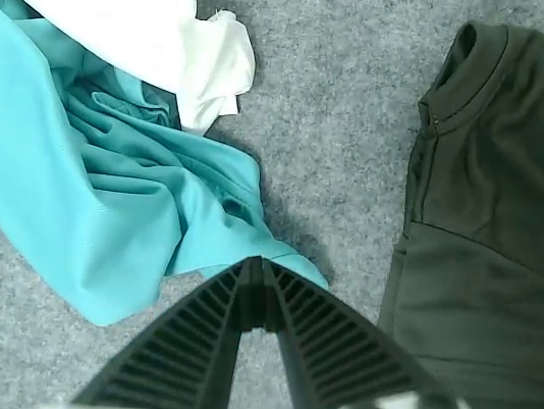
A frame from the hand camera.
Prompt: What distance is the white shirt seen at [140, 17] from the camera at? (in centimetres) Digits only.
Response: 23.3

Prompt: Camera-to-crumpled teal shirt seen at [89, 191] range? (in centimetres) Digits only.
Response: 20.7

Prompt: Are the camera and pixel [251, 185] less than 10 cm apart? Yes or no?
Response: No.

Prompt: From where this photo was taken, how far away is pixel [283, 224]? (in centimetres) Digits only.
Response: 27.2

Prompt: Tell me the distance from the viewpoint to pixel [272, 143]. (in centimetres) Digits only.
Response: 27.3

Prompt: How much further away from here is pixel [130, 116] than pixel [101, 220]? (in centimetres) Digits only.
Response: 3.6

